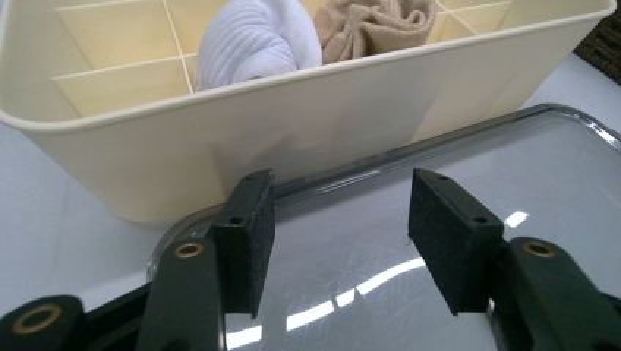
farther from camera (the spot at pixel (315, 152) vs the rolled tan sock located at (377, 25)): The spot at pixel (315, 152).
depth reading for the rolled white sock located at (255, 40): 147 mm.
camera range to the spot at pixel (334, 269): 151 mm.
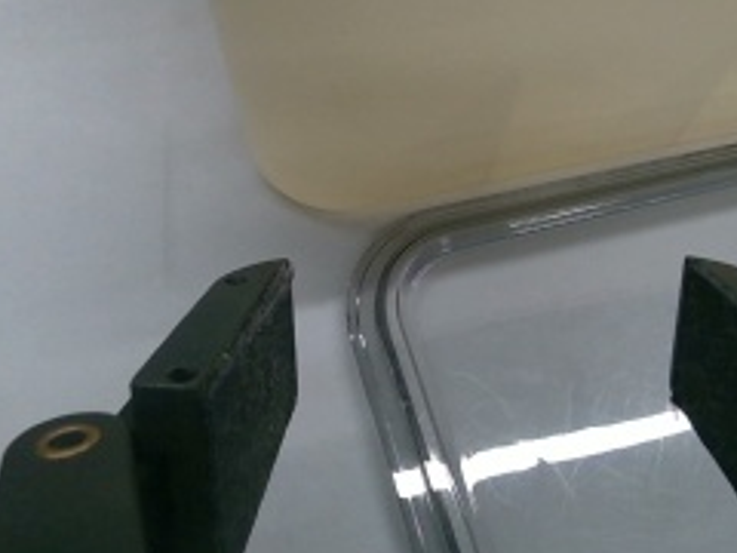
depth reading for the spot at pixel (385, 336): 156 mm.
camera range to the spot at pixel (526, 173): 170 mm.
